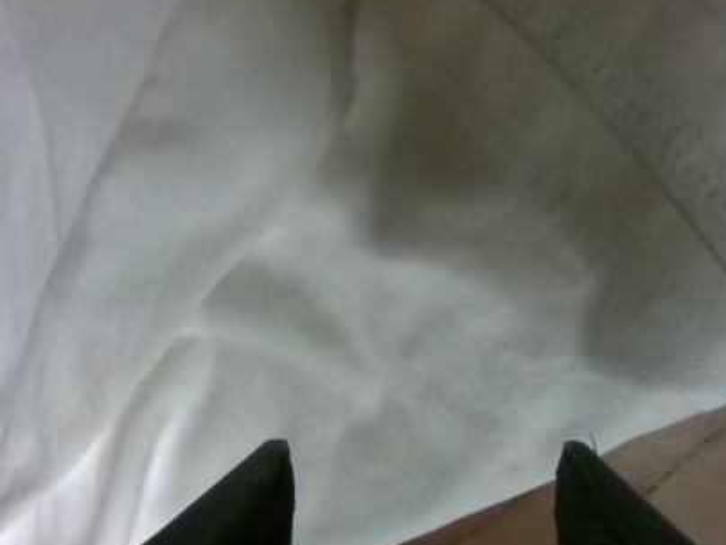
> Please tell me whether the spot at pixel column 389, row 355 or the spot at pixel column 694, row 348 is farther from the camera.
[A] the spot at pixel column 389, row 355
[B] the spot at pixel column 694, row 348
[A]
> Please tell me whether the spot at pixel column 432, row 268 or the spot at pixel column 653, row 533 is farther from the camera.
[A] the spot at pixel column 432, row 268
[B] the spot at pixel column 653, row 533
[A]
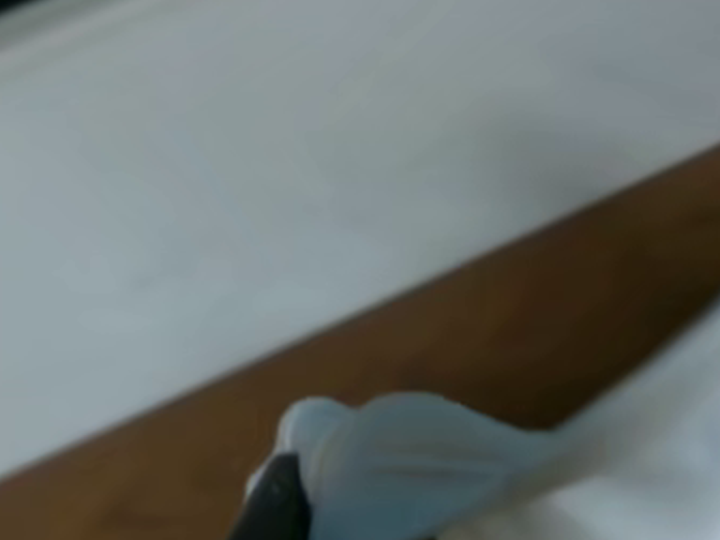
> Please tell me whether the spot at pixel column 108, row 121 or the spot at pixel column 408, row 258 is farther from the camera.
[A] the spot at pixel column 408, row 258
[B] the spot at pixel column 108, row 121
[A]
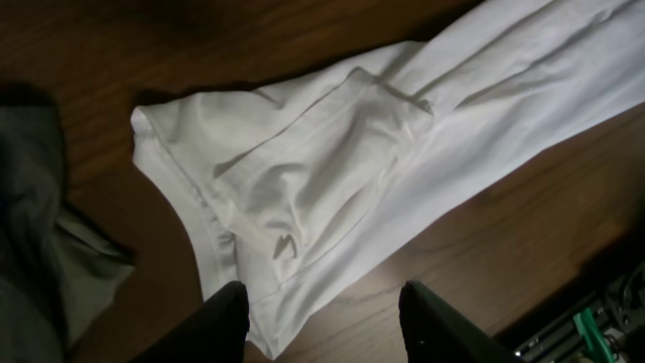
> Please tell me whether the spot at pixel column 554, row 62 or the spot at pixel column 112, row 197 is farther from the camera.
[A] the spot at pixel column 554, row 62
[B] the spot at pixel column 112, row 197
[A]
